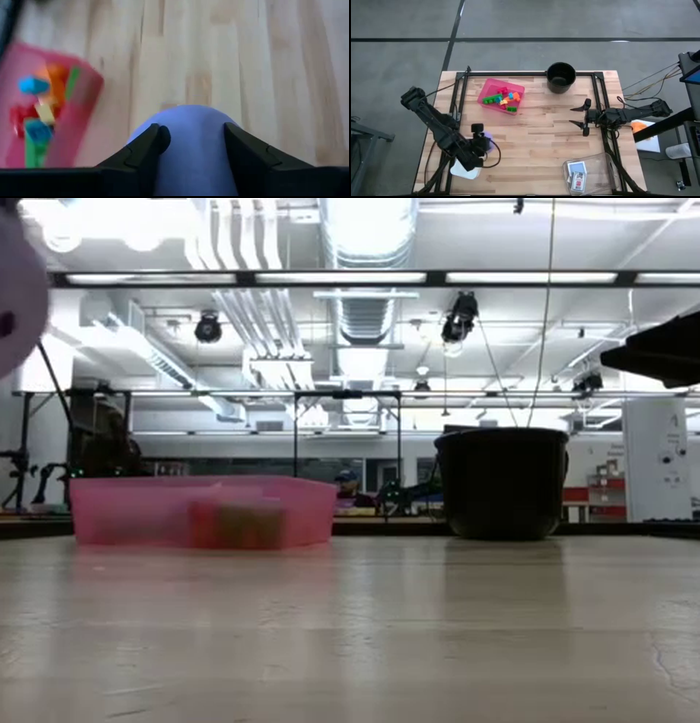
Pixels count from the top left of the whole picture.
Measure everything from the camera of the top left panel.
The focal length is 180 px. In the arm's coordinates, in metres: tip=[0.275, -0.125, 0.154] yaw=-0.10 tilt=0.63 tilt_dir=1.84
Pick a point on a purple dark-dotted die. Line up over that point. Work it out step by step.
Purple dark-dotted die: at (190, 163)
Spot straight below the gripper: (192, 130)
Error right in the picture ≈ 0.003 m
Error up in the picture ≈ -0.017 m
Picture right, in the arm's axes = (cos(yaw), sin(yaw)) = (cos(-0.10), sin(-0.10)) = (0.995, -0.100)
Picture up, in the arm's axes = (-sin(yaw), cos(yaw)) = (0.100, 0.995)
Move = error right * picture right + error up * picture up = 0.003 * (0.995, -0.100) + (-0.017) * (0.100, 0.995) = (0.001, -0.017) m
Target = tip + move = (0.275, -0.125) + (0.001, -0.017) = (0.276, -0.142) m
Distance to move = sqrt(0.001^2 + (-0.017)^2) = 0.017 m
Lined up before moving (within 0.02 m)? 0.017 < 0.02, so yes
